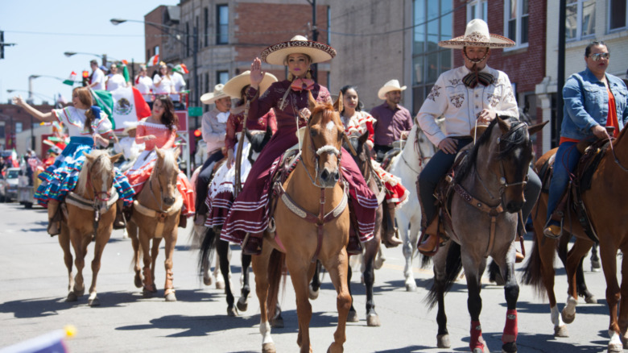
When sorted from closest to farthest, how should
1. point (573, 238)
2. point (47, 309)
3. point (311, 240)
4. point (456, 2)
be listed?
point (311, 240) → point (47, 309) → point (573, 238) → point (456, 2)

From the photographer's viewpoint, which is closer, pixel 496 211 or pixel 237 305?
pixel 496 211

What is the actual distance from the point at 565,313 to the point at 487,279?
4.05 metres

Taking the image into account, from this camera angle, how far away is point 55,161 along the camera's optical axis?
1041cm

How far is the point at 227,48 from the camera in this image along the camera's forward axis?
52.9m

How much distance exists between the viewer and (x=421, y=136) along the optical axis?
11.0 m

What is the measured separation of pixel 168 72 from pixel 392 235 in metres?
18.9

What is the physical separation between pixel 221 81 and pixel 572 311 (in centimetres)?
4813

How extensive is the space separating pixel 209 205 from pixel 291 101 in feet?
8.31

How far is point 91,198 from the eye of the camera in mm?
9875

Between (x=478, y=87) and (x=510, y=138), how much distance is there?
3.98 ft

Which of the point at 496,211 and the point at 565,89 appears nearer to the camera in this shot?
the point at 496,211

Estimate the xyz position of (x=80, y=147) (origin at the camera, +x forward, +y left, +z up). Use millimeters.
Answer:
(10477, 3423, 418)

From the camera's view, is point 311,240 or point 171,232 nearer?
point 311,240

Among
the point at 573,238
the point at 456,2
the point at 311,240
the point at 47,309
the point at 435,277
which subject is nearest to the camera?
the point at 311,240

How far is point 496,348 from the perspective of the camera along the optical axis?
6.87 m

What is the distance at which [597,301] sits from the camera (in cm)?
920

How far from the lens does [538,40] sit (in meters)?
24.3

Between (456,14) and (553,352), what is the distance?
79.4 feet

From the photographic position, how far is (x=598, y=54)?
7.59 metres

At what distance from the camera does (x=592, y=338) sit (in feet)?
23.4

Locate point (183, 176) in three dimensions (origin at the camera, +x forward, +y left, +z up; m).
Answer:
(11.34, 2.07, -0.01)

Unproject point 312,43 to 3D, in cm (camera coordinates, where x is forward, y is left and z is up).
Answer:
(734, 1, 136)
